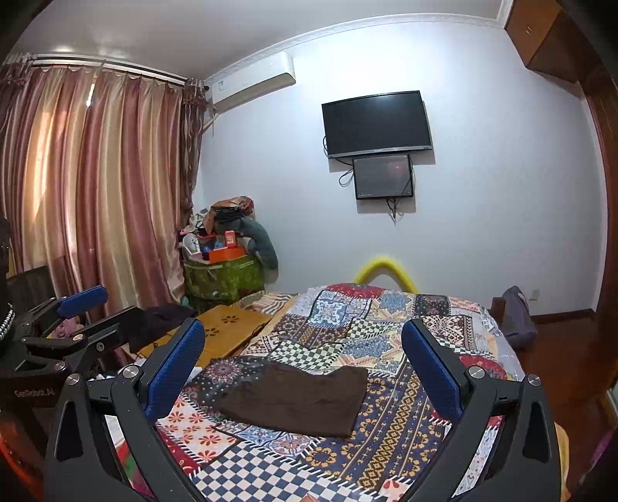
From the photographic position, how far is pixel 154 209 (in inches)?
65.94

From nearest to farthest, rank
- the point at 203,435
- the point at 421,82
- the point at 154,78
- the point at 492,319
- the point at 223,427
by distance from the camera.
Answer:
the point at 203,435 → the point at 223,427 → the point at 492,319 → the point at 421,82 → the point at 154,78

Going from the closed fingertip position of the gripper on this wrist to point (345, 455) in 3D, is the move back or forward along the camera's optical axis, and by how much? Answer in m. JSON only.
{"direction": "forward", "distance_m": 0.112}

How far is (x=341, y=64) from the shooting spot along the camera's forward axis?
1394mm

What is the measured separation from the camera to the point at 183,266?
187.8 cm

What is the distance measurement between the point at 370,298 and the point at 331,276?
89.0 cm

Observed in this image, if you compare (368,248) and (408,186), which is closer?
(408,186)

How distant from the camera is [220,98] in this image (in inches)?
70.00

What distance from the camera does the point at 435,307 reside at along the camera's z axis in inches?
30.09

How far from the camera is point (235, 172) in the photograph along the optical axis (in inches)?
78.91

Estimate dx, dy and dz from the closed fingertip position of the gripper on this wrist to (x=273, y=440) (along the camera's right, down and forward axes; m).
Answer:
(-0.045, 0.253, 0.162)

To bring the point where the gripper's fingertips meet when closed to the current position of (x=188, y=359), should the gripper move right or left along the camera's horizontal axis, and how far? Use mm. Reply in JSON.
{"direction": "left", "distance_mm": 54}

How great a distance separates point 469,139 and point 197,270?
222.4cm

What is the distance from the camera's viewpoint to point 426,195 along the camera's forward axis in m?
1.392

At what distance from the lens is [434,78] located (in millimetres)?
1139

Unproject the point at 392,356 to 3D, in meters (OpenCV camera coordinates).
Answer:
(0.216, 0.237, 0.500)

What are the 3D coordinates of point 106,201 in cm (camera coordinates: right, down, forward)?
(-138.7, -38.9, 124.5)

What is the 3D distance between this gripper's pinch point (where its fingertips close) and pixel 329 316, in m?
0.757

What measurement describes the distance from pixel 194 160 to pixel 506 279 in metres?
2.841

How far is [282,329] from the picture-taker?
0.805 metres

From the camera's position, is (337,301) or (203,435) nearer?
(203,435)

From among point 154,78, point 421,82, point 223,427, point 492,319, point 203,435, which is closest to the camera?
point 203,435

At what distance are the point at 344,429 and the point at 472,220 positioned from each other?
60.89 inches

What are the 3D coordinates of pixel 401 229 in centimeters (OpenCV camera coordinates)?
(67.8, -18.1, 152.1)

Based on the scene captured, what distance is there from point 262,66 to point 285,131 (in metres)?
0.673

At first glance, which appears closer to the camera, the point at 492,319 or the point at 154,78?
the point at 492,319

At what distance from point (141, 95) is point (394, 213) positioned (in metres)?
2.361
